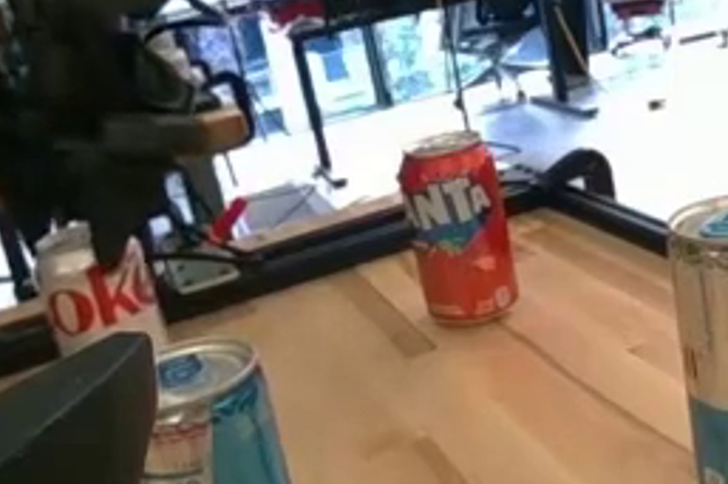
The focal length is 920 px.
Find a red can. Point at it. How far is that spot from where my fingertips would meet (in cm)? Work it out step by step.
Where the fingertips would meet: pixel (504, 390), depth ≈ 10.9 cm
Red can: pixel (451, 188), depth ≈ 59.7 cm
Ahead = object depth - fingertip depth = 59.7 - 10.9 = 48.8 cm
Right of the fingertips ≈ 1.3 cm
Down from the fingertips ≈ -4.8 cm
Straight-line distance = sqrt(ahead^2 + right^2 + down^2) = sqrt(48.8^2 + 1.3^2 + (-4.8)^2) = 49.1 cm
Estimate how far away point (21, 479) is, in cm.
7.8
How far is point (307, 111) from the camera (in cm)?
387.0
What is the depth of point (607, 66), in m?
4.699
